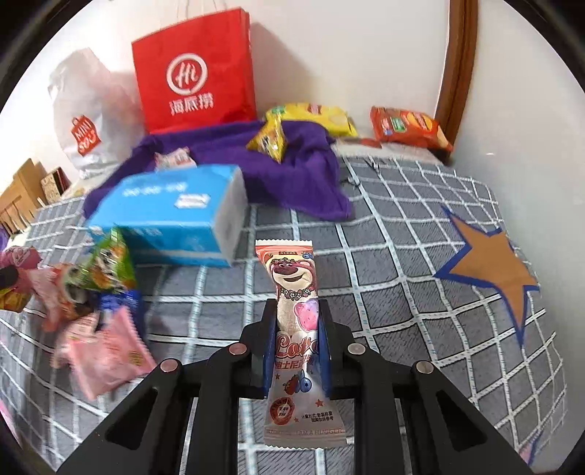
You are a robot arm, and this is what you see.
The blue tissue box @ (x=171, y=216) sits 15.1 cm from the camera.
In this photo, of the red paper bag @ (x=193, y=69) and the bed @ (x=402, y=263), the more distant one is the red paper bag.
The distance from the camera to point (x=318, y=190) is 22.3 cm.
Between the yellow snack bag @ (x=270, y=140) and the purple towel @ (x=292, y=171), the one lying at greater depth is the yellow snack bag.
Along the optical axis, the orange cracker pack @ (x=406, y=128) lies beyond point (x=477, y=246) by 18.8 cm.
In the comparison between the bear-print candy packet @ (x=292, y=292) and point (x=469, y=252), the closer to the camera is the bear-print candy packet @ (x=292, y=292).
